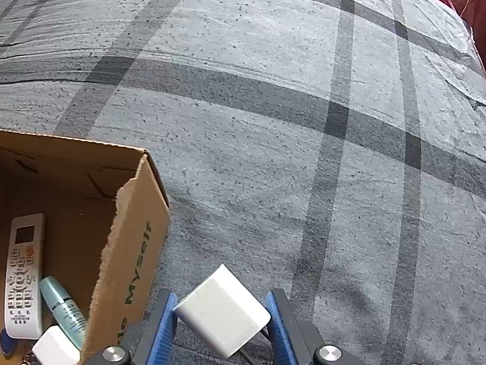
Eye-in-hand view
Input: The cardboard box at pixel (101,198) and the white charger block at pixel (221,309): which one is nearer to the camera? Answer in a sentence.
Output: The white charger block is in front.
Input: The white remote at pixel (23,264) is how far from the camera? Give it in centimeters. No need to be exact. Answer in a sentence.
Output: Its depth is about 26 centimeters.
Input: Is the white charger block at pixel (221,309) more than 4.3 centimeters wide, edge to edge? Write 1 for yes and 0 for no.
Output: 0
